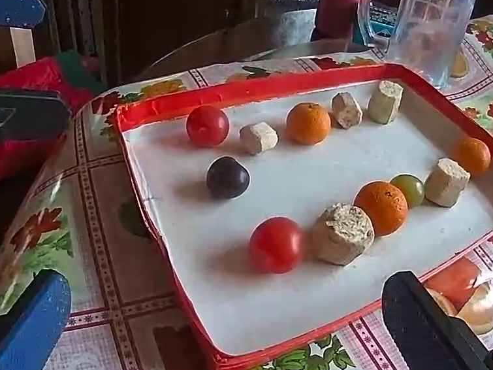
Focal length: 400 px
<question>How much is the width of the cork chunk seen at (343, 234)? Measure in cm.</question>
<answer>It's about 4.0 centimeters across.</answer>
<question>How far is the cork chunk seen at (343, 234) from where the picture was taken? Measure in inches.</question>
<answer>Roughly 8.6 inches.</answer>
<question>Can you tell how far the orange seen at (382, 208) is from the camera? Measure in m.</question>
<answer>Around 0.237 meters.</answer>
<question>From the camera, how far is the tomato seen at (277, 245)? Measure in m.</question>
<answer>About 0.211 meters from the camera.</answer>
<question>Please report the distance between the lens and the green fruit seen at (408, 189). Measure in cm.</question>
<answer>The depth is 25.9 centimeters.</answer>
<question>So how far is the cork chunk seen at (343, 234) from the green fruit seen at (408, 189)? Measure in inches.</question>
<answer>Estimated: 3.0 inches.</answer>
